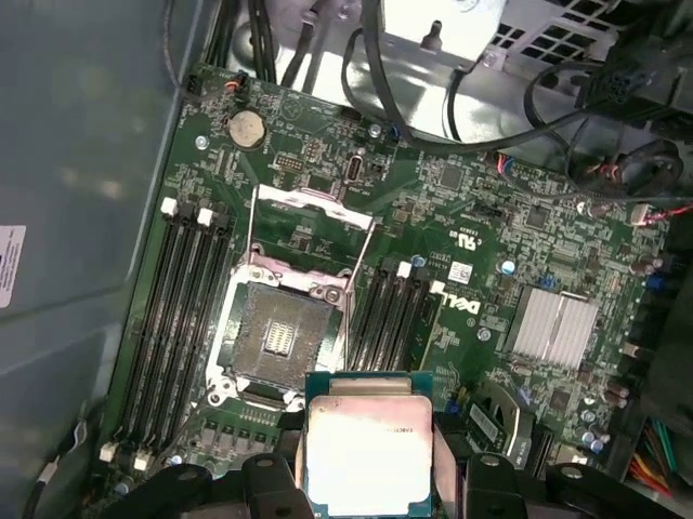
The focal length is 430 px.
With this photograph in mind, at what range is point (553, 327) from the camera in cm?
25.9

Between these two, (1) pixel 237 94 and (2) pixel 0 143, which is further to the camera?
(1) pixel 237 94

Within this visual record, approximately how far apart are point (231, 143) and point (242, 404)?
0.522 ft

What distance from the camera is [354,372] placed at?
151mm

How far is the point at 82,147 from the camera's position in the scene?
0.17 meters

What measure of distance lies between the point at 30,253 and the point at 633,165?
1.057 feet

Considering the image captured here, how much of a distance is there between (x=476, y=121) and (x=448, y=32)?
0.352 ft

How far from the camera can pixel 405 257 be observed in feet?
0.86

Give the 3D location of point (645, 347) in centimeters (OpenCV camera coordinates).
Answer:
(18.6, 5.1, 26.3)

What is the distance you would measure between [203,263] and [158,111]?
8.6 centimetres

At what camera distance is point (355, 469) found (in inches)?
5.58

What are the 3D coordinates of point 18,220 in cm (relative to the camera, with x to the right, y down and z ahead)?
(-11.3, -1.5, 14.6)

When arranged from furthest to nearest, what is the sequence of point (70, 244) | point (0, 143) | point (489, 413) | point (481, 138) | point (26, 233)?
1. point (481, 138)
2. point (489, 413)
3. point (70, 244)
4. point (26, 233)
5. point (0, 143)

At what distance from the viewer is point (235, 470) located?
107mm

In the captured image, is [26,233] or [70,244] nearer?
[26,233]

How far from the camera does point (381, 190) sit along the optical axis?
25.7cm

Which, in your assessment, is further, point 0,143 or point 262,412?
point 262,412

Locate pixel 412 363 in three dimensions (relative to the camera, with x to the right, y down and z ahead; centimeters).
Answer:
(4.0, 6.1, 26.2)

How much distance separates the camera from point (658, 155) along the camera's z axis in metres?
0.25

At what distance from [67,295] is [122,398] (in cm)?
9.7

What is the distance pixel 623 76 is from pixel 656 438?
0.679 ft

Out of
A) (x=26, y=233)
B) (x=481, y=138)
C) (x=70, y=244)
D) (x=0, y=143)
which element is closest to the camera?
(x=0, y=143)

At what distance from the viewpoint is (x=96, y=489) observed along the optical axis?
26.5 centimetres
